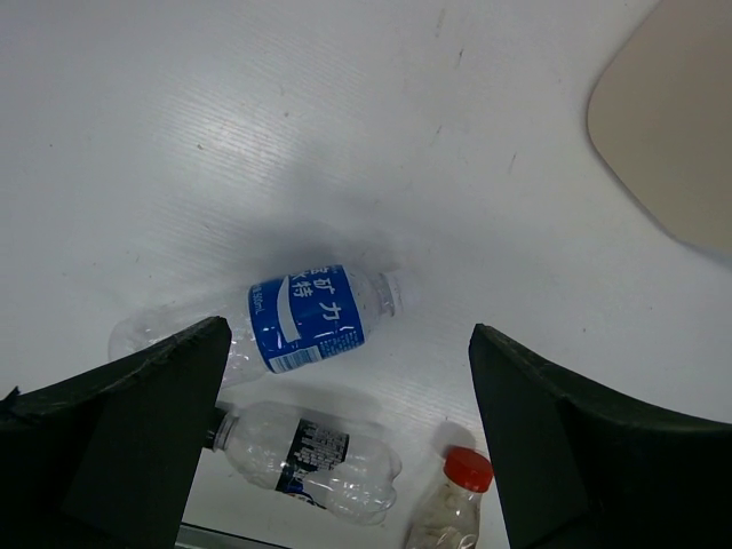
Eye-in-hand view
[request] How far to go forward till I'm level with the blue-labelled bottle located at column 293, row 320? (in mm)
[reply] About 78 mm along the axis.
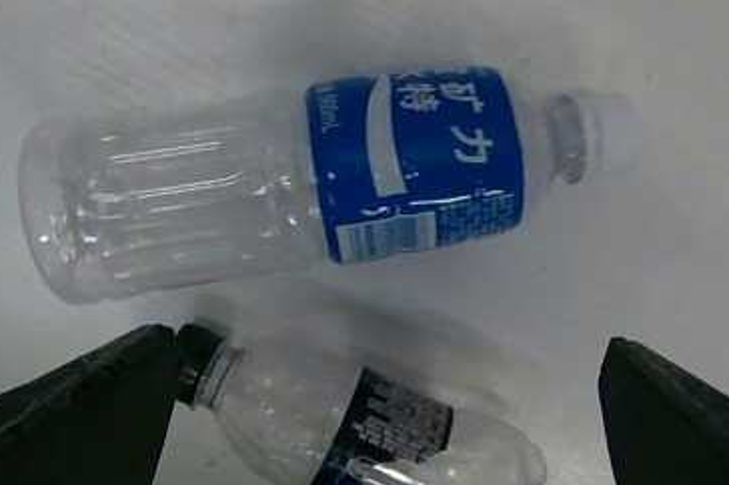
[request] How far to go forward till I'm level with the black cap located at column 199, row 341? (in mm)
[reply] About 87 mm along the axis.
